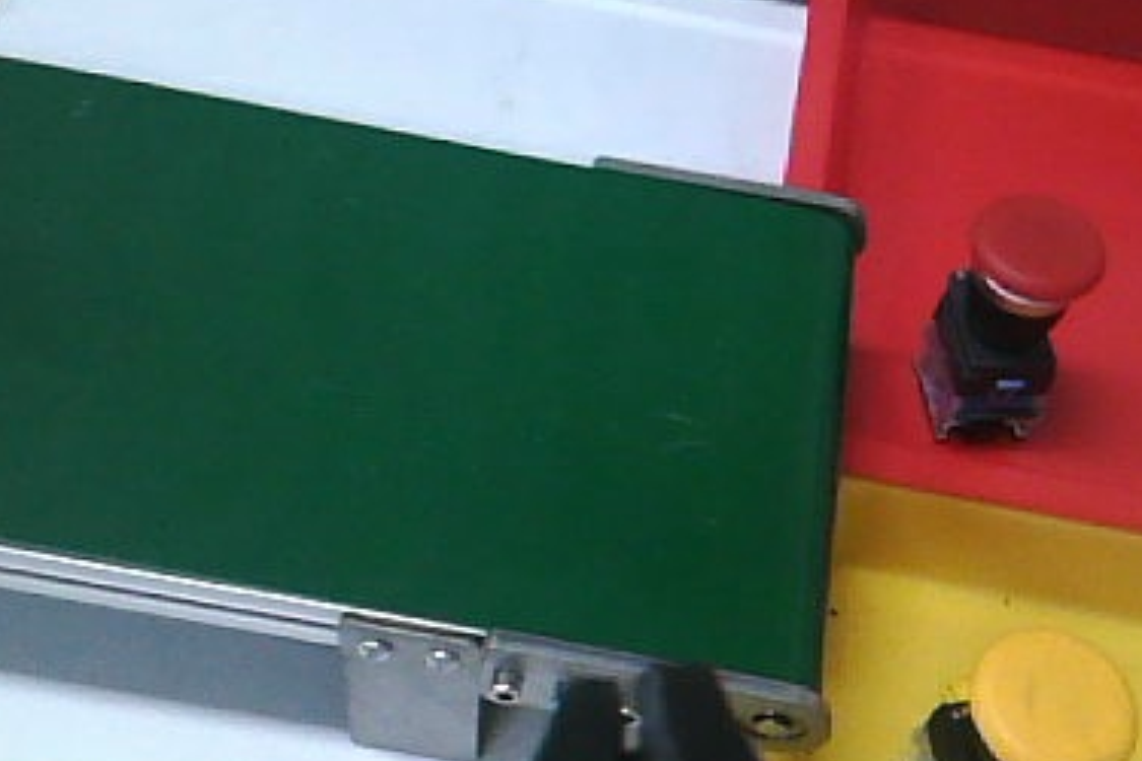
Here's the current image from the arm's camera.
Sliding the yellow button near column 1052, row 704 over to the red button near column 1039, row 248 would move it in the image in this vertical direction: up.
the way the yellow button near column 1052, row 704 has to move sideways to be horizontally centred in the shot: left.
